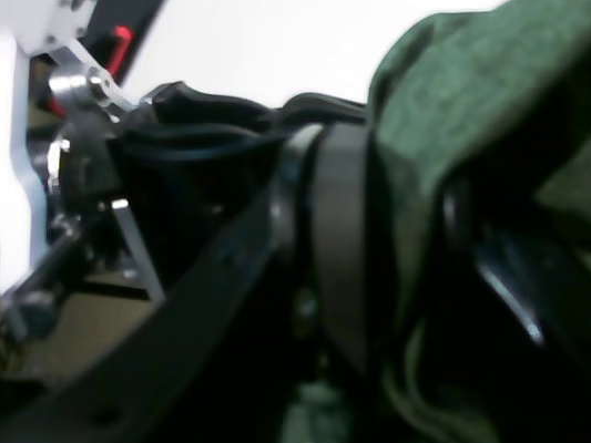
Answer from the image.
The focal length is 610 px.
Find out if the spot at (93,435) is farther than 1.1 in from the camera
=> Yes.
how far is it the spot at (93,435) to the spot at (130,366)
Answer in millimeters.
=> 11 mm
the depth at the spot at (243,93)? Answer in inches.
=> 12.5 in.
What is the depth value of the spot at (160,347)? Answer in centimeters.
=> 7.1 cm, roughly.
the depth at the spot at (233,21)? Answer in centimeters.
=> Maybe 34.3 cm.
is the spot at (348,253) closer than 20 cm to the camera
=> Yes.
